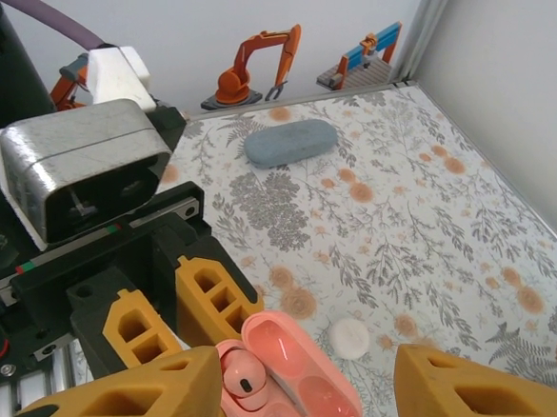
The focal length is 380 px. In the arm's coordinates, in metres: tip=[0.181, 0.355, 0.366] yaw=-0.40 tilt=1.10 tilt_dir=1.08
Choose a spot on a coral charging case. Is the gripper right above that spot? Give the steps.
Coral charging case: pixel (314, 404)
Where the gripper would land: (280, 412)
Gap right in the picture ≈ 0.013 m
Gap up in the picture ≈ 0.002 m
Picture right, in the arm's axes = (cos(yaw), sin(yaw)) = (cos(-0.40), sin(-0.40)) = (0.921, -0.389)
Picture up, in the arm's axes = (-sin(yaw), cos(yaw)) = (0.389, 0.921)
Move = gap right * picture right + gap up * picture up = 0.013 * (0.921, -0.389) + 0.002 * (0.389, 0.921) = (0.013, -0.003) m
New position = tip + move = (0.181, 0.355) + (0.013, -0.003) = (0.194, 0.352) m
Distance to move = sqrt(0.013^2 + (-0.003)^2) = 0.013 m
Lined up (within 0.02 m)? 0.013 < 0.02, so yes
